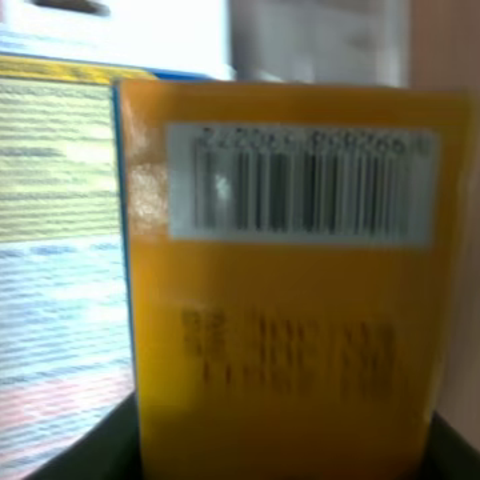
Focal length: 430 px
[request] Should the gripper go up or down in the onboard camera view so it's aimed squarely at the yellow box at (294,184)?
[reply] up
